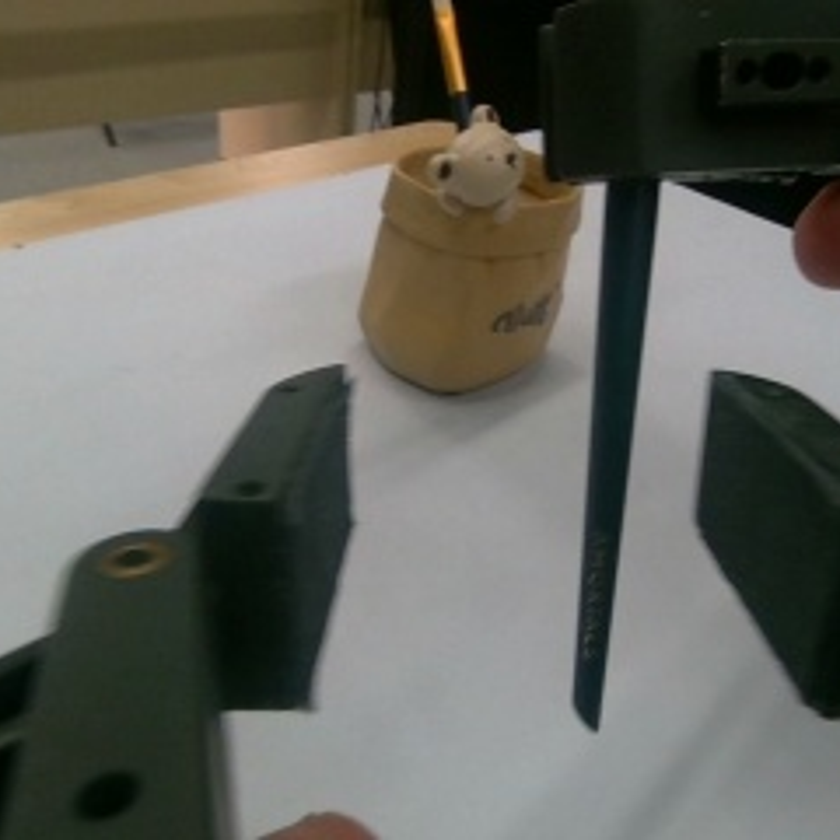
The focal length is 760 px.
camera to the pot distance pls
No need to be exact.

272 millimetres

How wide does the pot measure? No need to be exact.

74 millimetres

